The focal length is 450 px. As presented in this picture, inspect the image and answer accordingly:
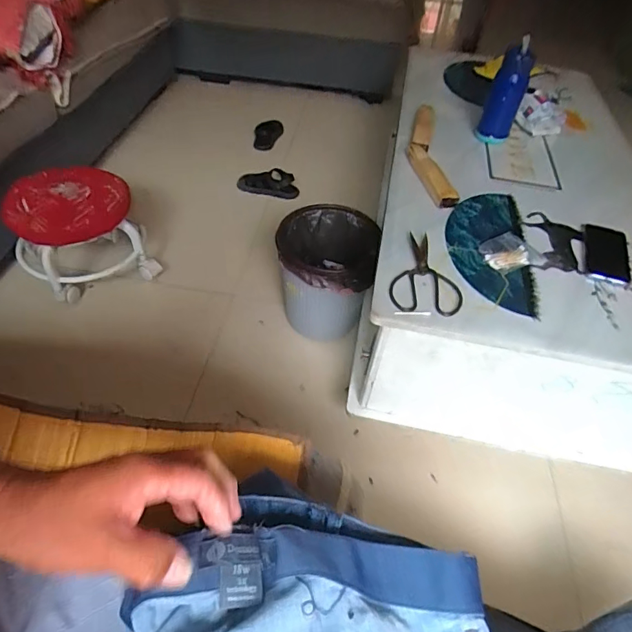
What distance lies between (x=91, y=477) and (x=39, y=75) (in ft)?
4.30

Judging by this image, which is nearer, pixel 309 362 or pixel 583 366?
pixel 583 366

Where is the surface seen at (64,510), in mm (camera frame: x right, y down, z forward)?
(-149, 115, 266)

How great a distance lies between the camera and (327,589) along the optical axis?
32.9 cm

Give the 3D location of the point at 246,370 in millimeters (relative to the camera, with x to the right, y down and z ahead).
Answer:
(-174, 137, 1123)

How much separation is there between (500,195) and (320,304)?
469 mm

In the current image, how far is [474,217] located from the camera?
0.91 meters

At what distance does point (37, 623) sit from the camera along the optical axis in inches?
13.24

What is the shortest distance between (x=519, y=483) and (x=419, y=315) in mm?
493

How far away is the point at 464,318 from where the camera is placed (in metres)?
0.71

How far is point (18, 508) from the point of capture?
26.5 cm

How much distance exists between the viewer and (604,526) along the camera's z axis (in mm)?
884

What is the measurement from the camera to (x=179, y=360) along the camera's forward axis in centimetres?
114.8

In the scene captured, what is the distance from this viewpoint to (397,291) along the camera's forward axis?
738mm

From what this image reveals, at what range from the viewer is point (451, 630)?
0.36 m

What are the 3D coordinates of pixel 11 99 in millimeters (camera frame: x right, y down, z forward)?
(-763, -542, 1124)

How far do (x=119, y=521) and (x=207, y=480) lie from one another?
0.192 feet

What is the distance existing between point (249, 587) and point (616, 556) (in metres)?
0.87

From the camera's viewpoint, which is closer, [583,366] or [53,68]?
[583,366]

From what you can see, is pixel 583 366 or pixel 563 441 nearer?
pixel 583 366

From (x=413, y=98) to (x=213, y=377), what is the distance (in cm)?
91.0

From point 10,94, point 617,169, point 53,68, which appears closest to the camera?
point 617,169

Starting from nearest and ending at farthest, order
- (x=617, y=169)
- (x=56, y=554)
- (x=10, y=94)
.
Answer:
(x=56, y=554)
(x=617, y=169)
(x=10, y=94)
